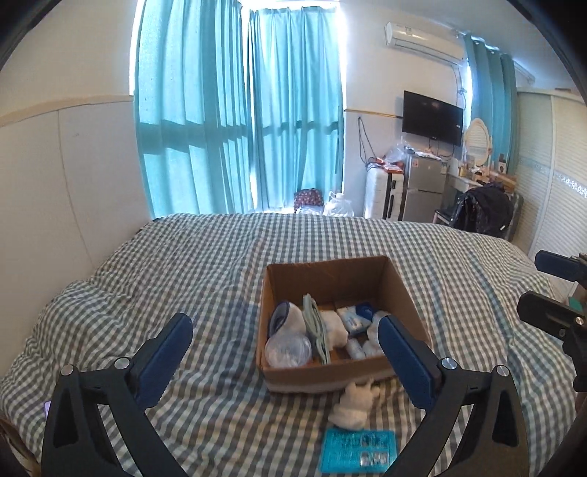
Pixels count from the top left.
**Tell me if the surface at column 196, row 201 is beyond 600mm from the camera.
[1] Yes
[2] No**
1

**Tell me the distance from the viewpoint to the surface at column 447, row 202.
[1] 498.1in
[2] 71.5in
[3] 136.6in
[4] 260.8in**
2

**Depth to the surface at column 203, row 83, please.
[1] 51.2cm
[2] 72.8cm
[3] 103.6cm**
3

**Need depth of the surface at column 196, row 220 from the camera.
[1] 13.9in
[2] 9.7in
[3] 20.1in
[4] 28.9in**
4

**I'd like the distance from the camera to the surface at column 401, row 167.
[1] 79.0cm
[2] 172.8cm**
2

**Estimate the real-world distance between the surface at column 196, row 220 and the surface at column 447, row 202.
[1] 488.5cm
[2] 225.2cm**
2

